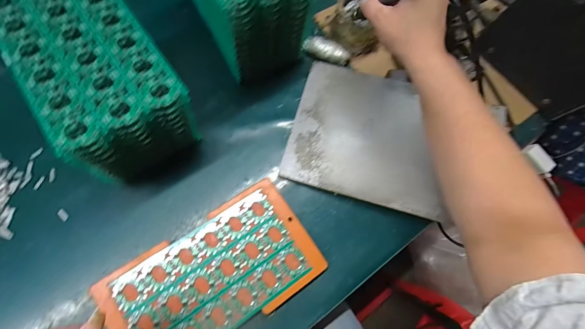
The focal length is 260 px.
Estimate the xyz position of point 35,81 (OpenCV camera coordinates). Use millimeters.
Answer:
(-239, -77, 245)

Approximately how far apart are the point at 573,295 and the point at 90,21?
0.479 metres

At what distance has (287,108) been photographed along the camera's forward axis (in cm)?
41.2

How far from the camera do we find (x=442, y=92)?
0.904 feet

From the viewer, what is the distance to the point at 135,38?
0.275 meters

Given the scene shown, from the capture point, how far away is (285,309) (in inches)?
12.63

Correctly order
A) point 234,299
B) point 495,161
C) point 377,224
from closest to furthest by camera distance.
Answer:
1. point 495,161
2. point 234,299
3. point 377,224

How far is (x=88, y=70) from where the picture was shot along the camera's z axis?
0.836 feet

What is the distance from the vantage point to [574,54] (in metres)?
0.382

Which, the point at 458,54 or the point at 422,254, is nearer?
the point at 458,54

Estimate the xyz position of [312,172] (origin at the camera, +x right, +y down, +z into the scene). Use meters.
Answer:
(0.029, 0.011, 0.371)

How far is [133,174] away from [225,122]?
0.462ft

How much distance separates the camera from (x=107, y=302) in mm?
294

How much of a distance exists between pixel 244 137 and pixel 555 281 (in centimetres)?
35.4

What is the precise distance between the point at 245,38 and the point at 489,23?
41.1cm

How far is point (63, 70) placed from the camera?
0.252 metres

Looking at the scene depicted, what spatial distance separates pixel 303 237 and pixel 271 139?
0.150m

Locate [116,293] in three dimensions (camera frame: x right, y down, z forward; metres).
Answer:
(-0.199, 0.145, 0.298)

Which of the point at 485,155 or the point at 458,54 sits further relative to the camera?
the point at 458,54

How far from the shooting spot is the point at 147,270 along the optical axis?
1.012ft

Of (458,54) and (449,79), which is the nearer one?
(449,79)

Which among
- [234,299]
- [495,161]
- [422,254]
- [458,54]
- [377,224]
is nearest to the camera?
[495,161]

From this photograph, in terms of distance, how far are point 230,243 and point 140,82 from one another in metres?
0.204
